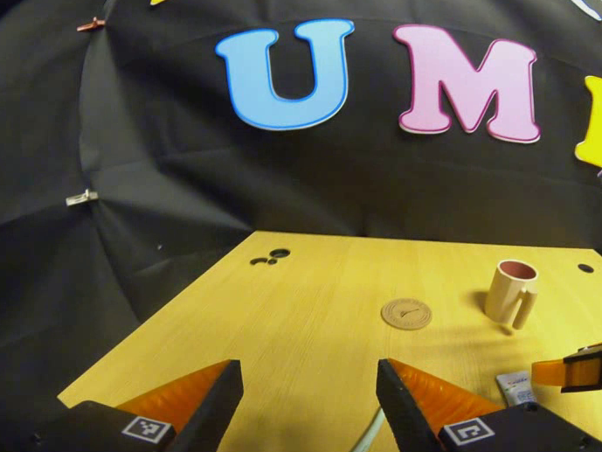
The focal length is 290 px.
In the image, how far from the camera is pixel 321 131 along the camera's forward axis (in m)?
0.624

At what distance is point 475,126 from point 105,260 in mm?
1001

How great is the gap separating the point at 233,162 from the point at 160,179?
0.221m

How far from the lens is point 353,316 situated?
429 mm

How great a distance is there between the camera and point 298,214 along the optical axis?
748 mm

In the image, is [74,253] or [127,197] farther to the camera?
[127,197]

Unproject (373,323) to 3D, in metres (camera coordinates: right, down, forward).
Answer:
(0.115, 0.174, 0.409)

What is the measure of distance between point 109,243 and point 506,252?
1047 mm

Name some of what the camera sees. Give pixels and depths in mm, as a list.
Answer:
- toothbrush [363, 439]: 205 mm

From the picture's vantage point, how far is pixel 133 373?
297 millimetres

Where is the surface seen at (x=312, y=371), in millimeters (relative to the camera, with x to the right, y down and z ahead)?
(13, 215, 321)

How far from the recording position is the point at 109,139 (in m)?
0.618

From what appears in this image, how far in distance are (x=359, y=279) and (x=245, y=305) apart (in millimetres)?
232

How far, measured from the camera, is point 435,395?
3.56 inches

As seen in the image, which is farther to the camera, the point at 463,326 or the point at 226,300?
the point at 226,300

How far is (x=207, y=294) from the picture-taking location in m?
0.517

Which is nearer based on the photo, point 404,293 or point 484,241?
point 404,293

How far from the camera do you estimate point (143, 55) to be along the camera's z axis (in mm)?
591
